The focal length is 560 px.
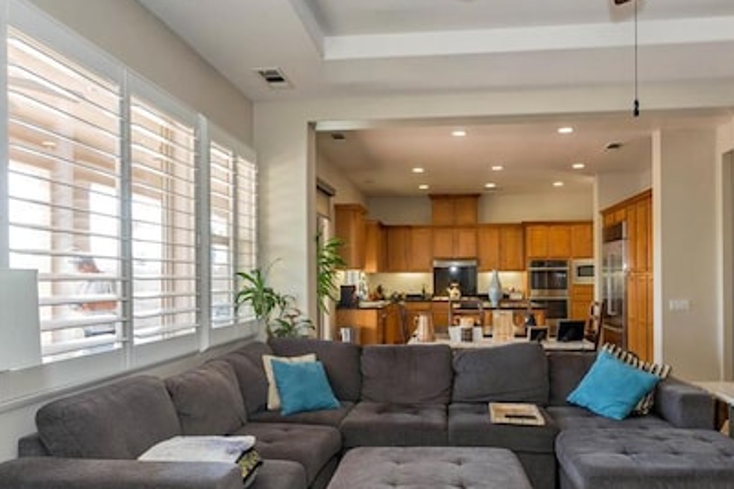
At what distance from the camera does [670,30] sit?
3.70 metres

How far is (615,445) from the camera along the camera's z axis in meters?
2.75

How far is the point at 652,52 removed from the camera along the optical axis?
381 cm

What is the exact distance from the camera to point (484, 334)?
5873 mm

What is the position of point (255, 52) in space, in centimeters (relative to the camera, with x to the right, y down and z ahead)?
(-72, -126, 386)

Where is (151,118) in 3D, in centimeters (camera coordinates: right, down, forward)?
(-121, -71, 333)

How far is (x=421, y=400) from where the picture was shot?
3.91 metres

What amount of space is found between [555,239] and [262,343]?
21.9ft

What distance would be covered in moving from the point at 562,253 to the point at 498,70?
6.05 metres

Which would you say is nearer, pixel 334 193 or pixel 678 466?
pixel 678 466

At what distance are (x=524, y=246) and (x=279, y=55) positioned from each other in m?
6.91

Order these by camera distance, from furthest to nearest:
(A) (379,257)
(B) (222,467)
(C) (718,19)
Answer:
(A) (379,257) > (C) (718,19) > (B) (222,467)

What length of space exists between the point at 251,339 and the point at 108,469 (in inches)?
108

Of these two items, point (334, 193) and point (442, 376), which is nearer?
point (442, 376)

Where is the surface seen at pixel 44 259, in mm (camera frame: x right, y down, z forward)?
(-1321, 67, 2419)

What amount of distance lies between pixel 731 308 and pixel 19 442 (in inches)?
241

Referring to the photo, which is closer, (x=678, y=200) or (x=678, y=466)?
(x=678, y=466)

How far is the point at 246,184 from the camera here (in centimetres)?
471

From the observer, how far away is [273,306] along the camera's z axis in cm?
466

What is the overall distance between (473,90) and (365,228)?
4857 mm

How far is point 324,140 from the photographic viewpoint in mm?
6366

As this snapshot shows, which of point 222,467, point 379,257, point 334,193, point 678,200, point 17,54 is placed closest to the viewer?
point 222,467

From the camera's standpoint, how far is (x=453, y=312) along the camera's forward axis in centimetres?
920
